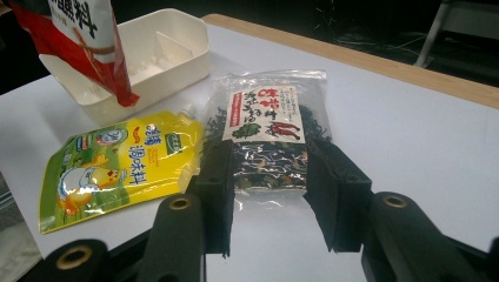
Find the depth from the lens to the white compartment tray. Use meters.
Around 0.502 m
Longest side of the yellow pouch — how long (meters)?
Around 0.195 m
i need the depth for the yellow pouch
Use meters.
Around 0.309 m
